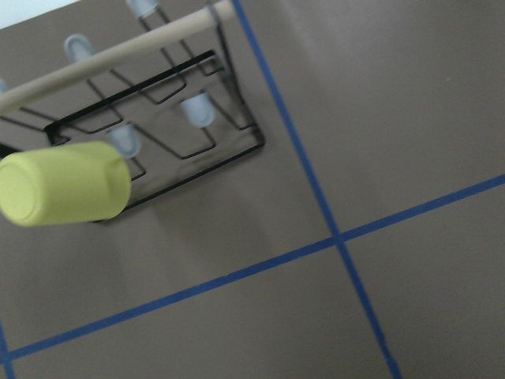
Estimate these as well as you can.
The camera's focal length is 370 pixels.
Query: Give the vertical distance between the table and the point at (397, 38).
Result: 0.0 cm
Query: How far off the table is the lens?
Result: 40.3 cm
